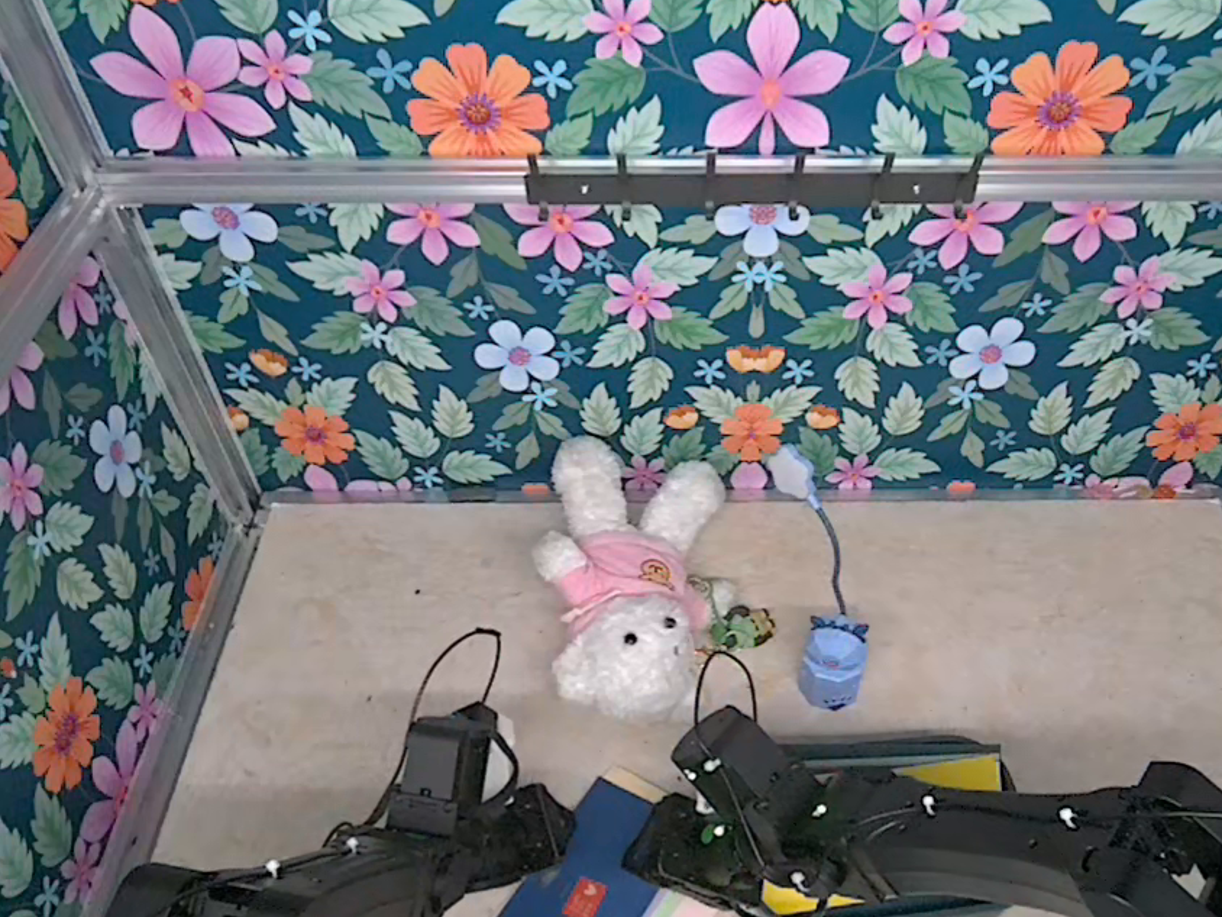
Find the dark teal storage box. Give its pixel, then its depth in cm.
(883, 758), 92.2 cm
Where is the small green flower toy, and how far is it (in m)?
(749, 629), 1.084 m
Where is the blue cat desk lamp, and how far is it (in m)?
(834, 655), 0.986 m
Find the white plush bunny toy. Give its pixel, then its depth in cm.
(633, 612), 99.0 cm
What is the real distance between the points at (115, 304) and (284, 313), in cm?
15.3
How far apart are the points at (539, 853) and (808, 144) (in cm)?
65.5
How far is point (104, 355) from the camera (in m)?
1.006
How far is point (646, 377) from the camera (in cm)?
113.5
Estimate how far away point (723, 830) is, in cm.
78.5
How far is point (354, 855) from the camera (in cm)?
62.9
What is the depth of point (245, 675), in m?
1.077
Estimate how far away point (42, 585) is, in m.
0.921
